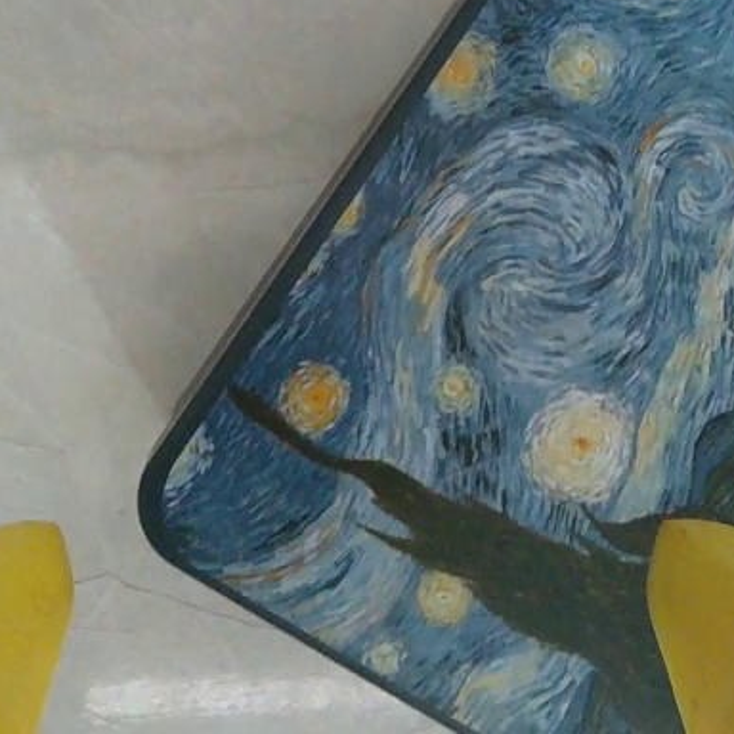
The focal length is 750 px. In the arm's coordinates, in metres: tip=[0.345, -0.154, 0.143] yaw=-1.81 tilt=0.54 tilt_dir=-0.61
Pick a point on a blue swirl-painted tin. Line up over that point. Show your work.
Blue swirl-painted tin: pixel (576, 314)
Where the gripper would land: (303, 478)
Gap right in the picture ≈ 0.055 m
Gap up in the picture ≈ 0.030 m
Picture right, in the arm's axes = (cos(yaw), sin(yaw)) = (cos(-1.81), sin(-1.81)) = (-0.237, -0.972)
Picture up, in the arm's axes = (-sin(yaw), cos(yaw)) = (0.972, -0.237)
Move = gap right × picture right + gap up × picture up = 0.055 × (-0.237, -0.972) + 0.030 × (0.972, -0.237) = (0.016, -0.061) m
Goal = tip + move = (0.345, -0.154) + (0.016, -0.061) = (0.361, -0.215) m
Length of the move = √(0.016² + (-0.061)²) = 0.063 m
Lined up to begin with (within 0.02 m)? 0.063 ≥ 0.02, so no
